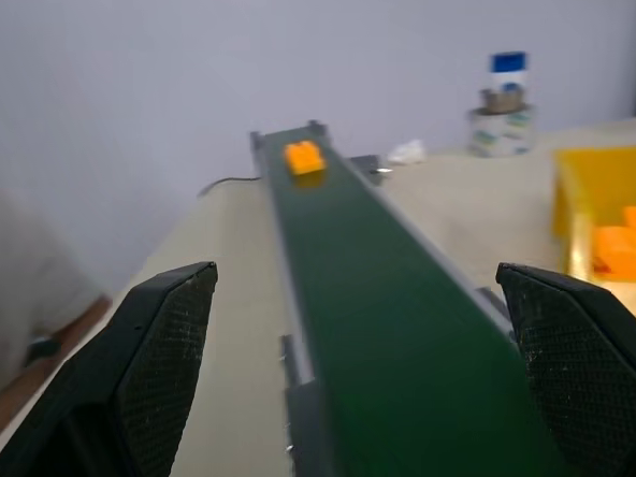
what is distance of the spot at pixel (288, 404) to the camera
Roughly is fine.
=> 6 inches
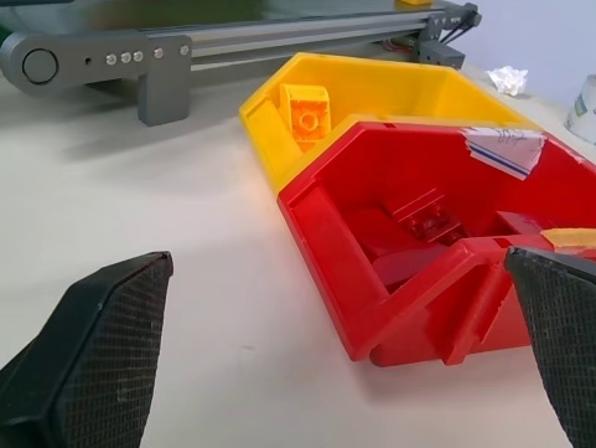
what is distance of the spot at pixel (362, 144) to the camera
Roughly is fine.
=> 10 inches
